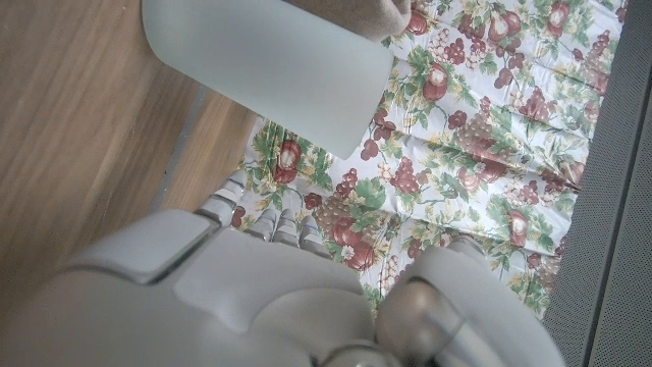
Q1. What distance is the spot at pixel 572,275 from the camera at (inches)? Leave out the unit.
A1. 40

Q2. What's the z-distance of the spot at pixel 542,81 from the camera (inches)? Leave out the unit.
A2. 24

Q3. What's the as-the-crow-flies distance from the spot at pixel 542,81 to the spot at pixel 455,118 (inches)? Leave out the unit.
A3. 11

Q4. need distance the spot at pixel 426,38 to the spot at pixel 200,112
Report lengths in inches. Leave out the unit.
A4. 23

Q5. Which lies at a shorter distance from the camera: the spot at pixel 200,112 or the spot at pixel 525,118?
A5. spot at pixel 200,112

